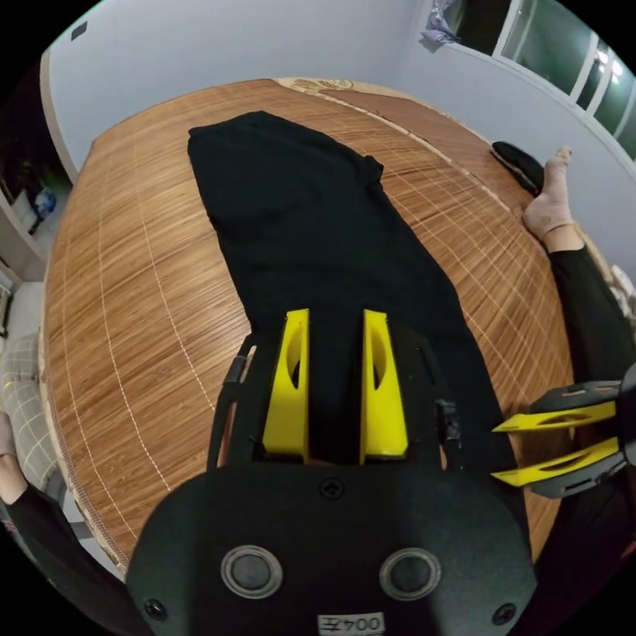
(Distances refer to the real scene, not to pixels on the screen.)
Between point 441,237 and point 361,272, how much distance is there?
15.9cm

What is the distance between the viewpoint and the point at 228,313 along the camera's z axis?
190 millimetres

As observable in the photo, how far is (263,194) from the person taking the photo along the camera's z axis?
24.7 cm

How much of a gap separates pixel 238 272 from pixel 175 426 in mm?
150

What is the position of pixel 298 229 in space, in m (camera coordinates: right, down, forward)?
(-0.022, -0.097, 0.227)

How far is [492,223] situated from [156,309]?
53.1 centimetres

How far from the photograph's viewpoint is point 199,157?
28.3cm

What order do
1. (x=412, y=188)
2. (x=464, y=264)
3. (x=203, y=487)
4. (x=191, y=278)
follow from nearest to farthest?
(x=203, y=487) < (x=191, y=278) < (x=464, y=264) < (x=412, y=188)

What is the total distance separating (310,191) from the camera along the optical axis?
0.839 feet

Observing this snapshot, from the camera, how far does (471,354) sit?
0.605ft

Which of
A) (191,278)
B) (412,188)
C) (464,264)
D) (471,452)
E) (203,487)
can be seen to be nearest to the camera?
(203,487)

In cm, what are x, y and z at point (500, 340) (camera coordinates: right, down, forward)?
(22.5, 2.8, 21.1)

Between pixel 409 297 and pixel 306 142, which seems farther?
pixel 306 142

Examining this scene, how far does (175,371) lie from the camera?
16.2cm

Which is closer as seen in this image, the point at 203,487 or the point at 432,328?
the point at 203,487

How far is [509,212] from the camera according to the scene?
0.353m

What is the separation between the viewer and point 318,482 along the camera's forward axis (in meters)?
0.047

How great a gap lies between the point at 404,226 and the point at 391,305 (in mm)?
115

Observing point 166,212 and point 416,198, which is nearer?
point 166,212

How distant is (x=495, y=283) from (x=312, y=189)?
0.942 ft

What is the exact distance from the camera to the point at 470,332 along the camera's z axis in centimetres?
19.5

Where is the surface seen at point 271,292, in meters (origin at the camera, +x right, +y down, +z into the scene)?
(-0.042, -0.023, 0.195)

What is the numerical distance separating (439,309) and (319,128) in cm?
46.8
